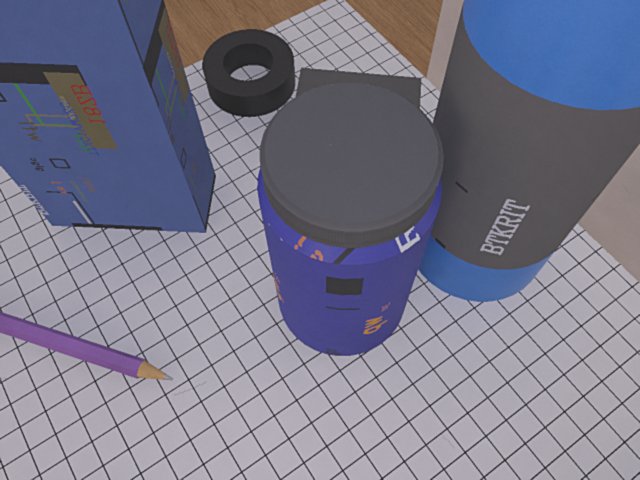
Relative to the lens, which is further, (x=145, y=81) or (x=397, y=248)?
(x=145, y=81)

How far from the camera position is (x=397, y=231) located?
0.593ft

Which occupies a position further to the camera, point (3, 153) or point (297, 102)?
point (3, 153)

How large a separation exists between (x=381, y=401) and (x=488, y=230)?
0.099 m

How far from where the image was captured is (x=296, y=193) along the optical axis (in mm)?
178

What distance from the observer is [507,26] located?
161 millimetres

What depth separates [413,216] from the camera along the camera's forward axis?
7.04 inches

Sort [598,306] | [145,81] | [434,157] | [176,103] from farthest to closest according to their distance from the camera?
[598,306], [176,103], [145,81], [434,157]

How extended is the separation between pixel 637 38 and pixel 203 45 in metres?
1.585

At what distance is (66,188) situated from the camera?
0.286 meters

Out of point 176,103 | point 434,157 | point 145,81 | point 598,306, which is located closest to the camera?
point 434,157

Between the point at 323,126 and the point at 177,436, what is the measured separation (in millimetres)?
167

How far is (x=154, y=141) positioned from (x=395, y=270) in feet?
0.399

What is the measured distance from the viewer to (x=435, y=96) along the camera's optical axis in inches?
14.42

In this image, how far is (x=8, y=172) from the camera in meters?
0.276

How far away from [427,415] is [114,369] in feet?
0.505

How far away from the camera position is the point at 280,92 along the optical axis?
0.352 meters

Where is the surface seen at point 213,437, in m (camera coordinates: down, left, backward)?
(0.093, 0.050, -0.267)

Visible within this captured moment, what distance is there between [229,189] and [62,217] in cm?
9.3

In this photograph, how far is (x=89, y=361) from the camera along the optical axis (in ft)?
0.917

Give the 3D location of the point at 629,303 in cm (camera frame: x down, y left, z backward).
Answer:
(3.3, -16.3, -29.8)

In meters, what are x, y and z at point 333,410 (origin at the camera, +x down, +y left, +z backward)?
(0.082, -0.007, -0.273)
